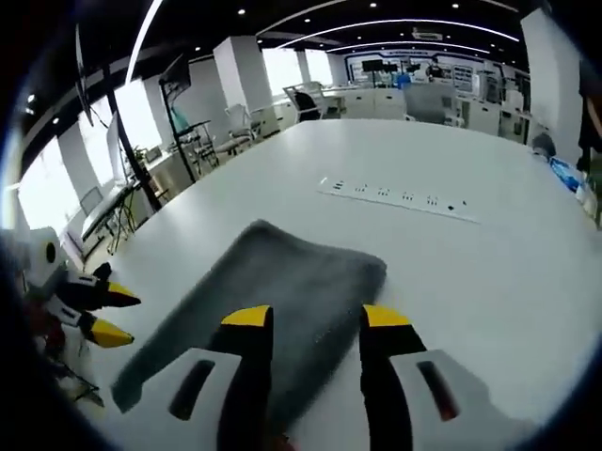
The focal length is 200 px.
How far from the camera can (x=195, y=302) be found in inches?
7.48

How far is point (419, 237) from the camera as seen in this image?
22.2 cm

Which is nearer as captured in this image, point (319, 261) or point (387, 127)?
point (319, 261)

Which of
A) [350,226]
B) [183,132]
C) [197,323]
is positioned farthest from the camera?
[183,132]

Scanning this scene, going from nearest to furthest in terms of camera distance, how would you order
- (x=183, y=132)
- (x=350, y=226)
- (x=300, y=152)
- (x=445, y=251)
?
(x=445, y=251) < (x=350, y=226) < (x=300, y=152) < (x=183, y=132)

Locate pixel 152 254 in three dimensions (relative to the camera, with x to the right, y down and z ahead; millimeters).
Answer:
(-324, 71, 310)

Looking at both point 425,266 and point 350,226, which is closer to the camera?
point 425,266

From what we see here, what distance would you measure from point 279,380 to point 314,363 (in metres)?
0.033

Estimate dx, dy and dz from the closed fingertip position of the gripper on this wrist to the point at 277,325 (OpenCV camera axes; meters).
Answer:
(-0.041, 0.042, 0.035)

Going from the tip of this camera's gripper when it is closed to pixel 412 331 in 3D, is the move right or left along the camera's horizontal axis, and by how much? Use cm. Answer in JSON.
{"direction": "right", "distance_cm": 3.5}

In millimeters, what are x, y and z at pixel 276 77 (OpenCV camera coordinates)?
(-917, -3794, 4253)

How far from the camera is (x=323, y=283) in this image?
0.190m

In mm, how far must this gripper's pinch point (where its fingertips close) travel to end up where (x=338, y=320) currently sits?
45

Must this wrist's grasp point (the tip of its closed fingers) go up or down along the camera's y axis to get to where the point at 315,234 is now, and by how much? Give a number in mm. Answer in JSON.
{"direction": "up", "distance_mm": 36}

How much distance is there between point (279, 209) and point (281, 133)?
593 mm

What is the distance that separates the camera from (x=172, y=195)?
8.513 ft

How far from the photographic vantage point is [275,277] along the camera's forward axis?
0.686 ft

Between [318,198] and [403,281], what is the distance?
20.0 cm

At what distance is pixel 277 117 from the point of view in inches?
148.24

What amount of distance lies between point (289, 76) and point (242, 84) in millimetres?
2015

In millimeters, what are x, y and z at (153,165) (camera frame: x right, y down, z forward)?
(-1602, -553, 1512)

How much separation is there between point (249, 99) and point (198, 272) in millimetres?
4222

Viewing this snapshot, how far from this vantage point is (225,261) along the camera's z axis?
0.757 feet

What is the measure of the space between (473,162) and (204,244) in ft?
1.954

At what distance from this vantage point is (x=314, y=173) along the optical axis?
0.414 m

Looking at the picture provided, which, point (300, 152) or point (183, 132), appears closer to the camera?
point (300, 152)

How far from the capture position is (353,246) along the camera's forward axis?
9.26 inches
